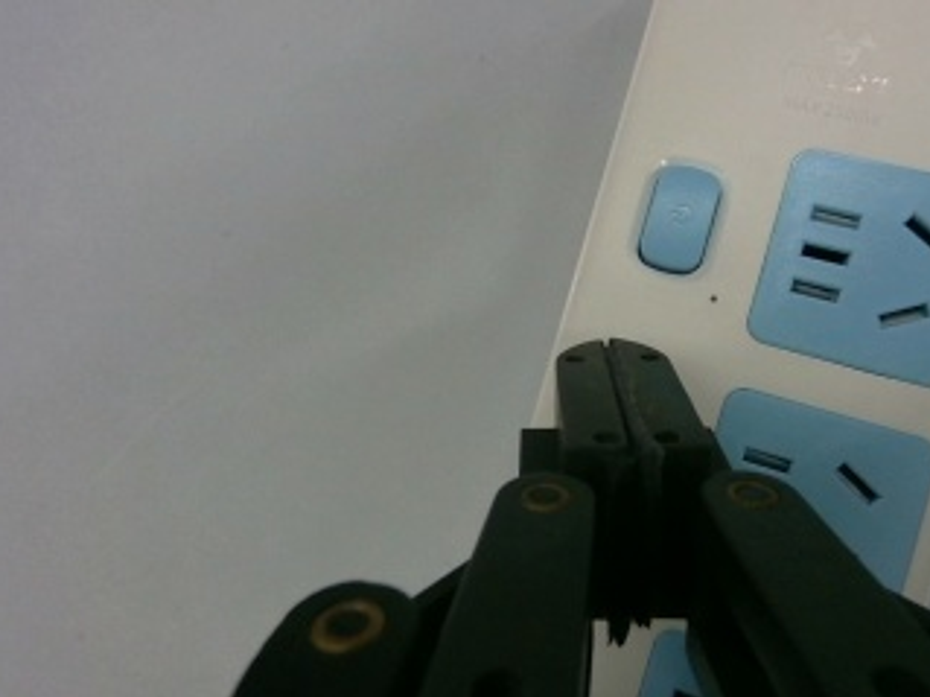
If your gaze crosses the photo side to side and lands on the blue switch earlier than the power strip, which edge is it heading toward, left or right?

right

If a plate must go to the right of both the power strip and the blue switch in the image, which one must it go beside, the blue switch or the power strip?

the power strip

